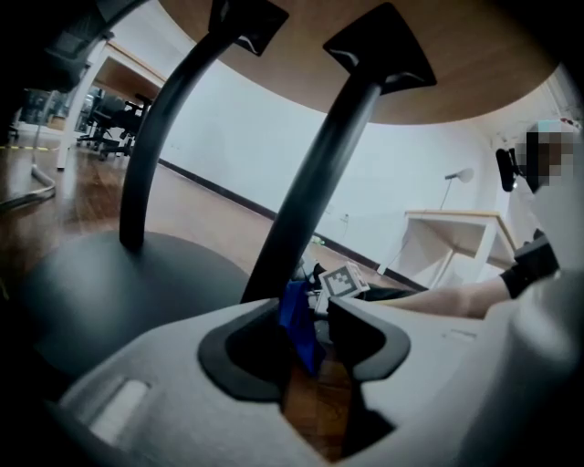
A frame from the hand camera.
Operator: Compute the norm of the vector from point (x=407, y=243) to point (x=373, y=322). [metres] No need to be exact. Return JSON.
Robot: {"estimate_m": 1.8}
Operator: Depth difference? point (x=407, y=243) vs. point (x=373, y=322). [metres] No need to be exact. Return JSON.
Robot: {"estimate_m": 1.3}
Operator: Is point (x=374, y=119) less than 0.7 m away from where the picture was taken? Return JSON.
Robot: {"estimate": true}
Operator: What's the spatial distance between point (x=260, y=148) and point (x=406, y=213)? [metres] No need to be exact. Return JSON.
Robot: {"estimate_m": 1.7}
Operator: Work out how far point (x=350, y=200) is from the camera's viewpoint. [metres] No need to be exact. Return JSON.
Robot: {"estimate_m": 1.3}
